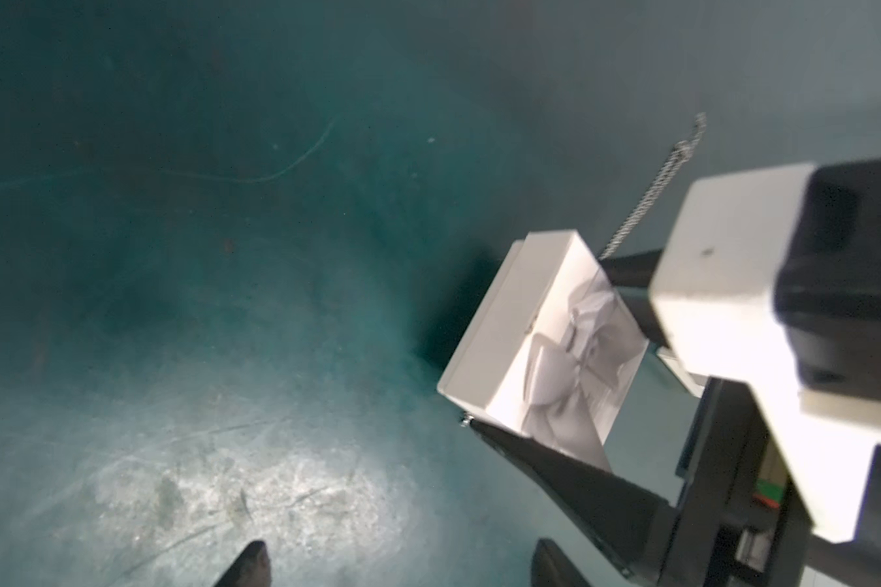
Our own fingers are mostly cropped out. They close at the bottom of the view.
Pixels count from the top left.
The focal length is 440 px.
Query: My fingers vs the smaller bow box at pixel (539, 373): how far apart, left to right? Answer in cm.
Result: right: 5.2
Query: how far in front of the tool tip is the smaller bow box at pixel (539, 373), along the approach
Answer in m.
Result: 0.076
